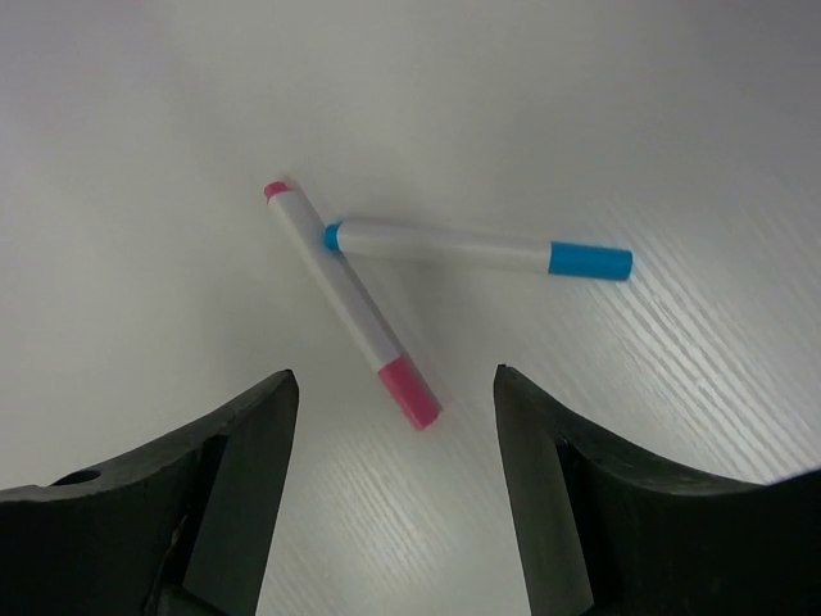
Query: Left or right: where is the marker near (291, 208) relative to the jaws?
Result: left
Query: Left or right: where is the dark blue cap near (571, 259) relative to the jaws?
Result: right
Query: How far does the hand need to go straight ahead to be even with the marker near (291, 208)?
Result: 0.092 m
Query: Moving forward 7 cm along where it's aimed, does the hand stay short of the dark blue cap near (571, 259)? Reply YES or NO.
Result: NO
